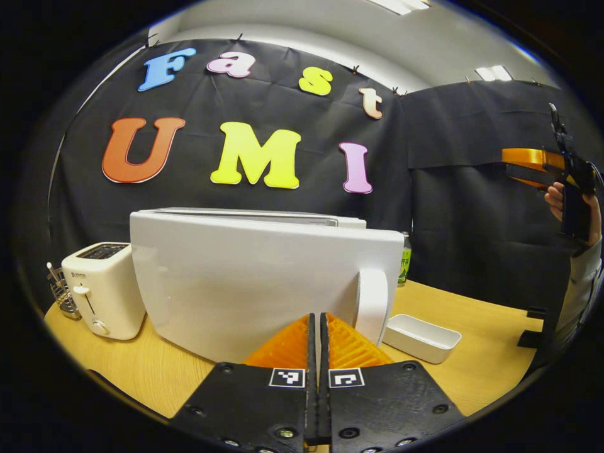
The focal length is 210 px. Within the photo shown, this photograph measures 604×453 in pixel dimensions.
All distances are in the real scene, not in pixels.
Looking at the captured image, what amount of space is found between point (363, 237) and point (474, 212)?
101.2 cm

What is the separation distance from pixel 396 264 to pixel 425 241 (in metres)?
1.011

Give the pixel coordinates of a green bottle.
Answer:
[404, 264]

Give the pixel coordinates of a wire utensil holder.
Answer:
[63, 297]

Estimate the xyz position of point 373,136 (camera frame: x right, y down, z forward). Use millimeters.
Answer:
(362, -542, 910)

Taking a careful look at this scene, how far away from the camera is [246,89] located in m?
0.642

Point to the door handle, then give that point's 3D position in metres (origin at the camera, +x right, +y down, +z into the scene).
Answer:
(373, 305), at (0.048, 0.063, 0.123)

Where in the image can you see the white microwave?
(248, 217)

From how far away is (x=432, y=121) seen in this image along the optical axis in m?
0.857

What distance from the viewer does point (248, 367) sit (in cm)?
6.6

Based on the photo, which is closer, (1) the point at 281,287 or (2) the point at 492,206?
(1) the point at 281,287

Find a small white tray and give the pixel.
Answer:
(421, 336)

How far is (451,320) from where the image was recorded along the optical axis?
32.6cm

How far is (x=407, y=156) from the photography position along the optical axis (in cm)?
100.8

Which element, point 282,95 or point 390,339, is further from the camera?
point 282,95

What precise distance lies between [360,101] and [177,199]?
1.044 m

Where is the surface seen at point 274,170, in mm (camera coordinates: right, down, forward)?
(-106, -238, 730)

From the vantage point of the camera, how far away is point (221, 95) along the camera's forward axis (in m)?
0.597

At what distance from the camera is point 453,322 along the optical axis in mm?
314

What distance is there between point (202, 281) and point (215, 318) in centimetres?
4.6

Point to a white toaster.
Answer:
(102, 289)

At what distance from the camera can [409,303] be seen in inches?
17.81

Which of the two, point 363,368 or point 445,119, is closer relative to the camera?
point 363,368
